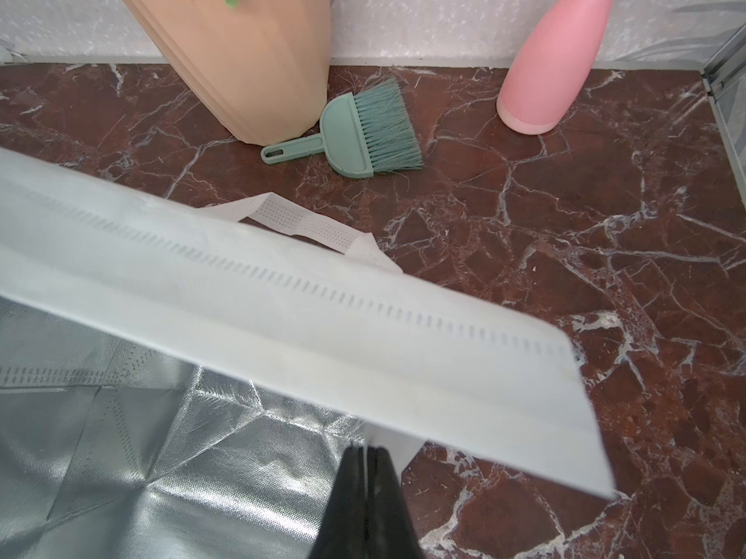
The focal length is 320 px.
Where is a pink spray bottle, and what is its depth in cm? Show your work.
Position in the image: (549, 66)
Edges: (525, 42), (588, 74)
Size in pixels = √((588 - 525)² + (74 - 42)²) = 71 px
True size ≈ 7.4 cm
Distance from the camera = focal length · true size / size in pixels = 320 · 7.4 / 71 = 33.4 cm
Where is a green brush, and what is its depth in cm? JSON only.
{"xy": [363, 129], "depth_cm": 40.9}
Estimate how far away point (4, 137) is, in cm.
43.7
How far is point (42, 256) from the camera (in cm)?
8.4
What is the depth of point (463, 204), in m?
0.38
